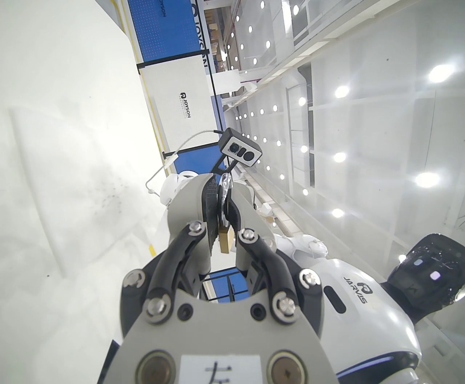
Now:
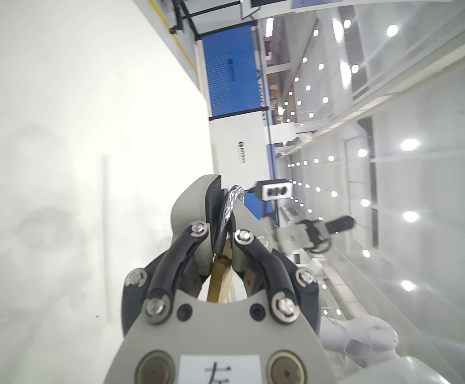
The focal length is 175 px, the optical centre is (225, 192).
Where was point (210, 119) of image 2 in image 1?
[140, 66]
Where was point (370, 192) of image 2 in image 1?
[308, 139]
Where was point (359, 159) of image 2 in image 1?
[299, 108]
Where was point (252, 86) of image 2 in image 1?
[188, 24]
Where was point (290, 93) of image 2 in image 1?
[231, 34]
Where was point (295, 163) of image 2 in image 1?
[242, 115]
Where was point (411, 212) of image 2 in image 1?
[340, 153]
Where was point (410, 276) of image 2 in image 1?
[339, 206]
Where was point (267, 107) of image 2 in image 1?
[208, 51]
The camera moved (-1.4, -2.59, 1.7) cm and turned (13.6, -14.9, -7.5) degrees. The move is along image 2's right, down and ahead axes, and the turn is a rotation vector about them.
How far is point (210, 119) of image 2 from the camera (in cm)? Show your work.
In image 1: (140, 66)
Lens distortion: too large to triangulate
Depth ≈ 321.6 cm
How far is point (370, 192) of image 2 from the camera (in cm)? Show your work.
In image 1: (308, 139)
Lens distortion: too large to triangulate
Depth ≈ 429.6 cm
